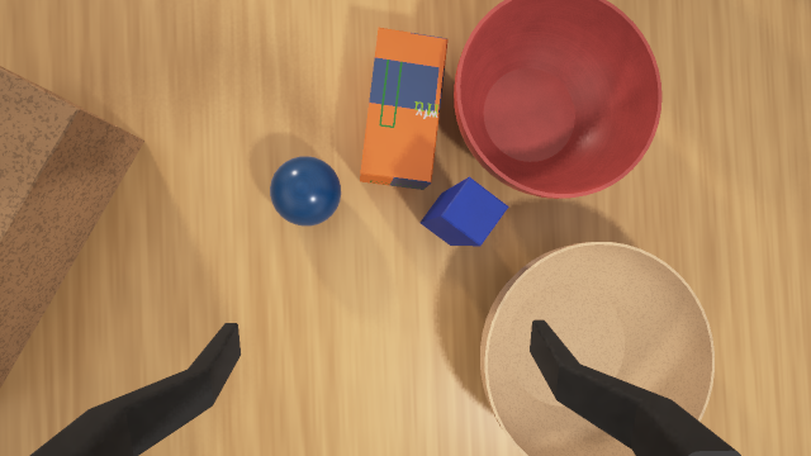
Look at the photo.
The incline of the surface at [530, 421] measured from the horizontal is 46°.
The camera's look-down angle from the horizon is 84°.
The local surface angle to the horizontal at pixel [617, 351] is 1°.
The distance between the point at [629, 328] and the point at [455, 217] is 0.173m.
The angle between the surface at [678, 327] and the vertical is 22°.
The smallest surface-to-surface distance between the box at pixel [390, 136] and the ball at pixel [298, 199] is 0.013m.
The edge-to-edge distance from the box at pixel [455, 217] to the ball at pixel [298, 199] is 0.054m.
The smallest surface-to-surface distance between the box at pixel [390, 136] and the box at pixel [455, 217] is 0.011m.
